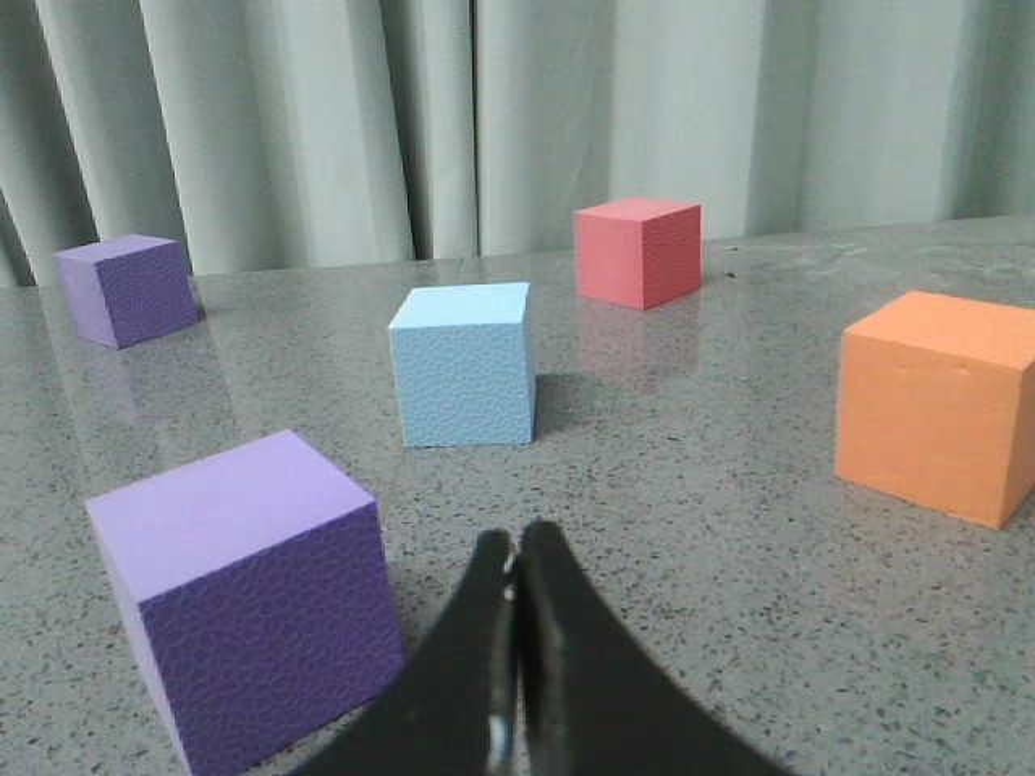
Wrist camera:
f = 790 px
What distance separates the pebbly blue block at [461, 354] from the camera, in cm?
About 35.2 cm from the camera.
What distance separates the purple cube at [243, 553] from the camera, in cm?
About 19.6 cm from the camera.
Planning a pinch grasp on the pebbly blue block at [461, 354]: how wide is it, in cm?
My estimate is 6.2 cm.
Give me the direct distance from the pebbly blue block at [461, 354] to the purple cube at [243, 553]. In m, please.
I'd say 0.170 m.
